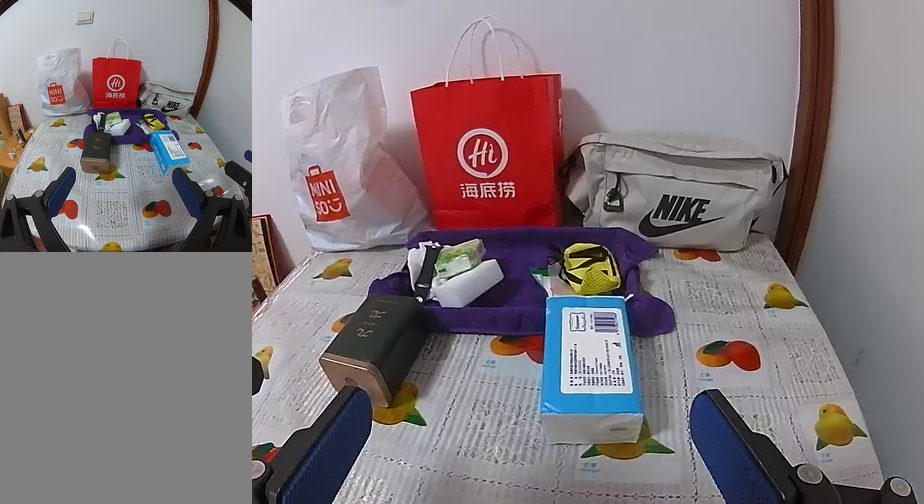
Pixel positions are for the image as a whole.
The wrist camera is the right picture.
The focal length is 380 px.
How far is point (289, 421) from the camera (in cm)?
35.0
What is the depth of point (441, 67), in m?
0.617
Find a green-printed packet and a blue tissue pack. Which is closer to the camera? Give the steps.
Green-printed packet: at (459, 257), depth: about 49.7 cm
Blue tissue pack: at (592, 365), depth: about 34.0 cm
Comparison: 34.0 < 49.7
Closer: blue tissue pack
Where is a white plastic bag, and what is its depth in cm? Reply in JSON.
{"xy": [339, 171], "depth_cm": 54.2}
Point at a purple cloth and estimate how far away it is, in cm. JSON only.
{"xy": [524, 309], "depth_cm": 44.4}
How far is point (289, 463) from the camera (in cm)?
6.7
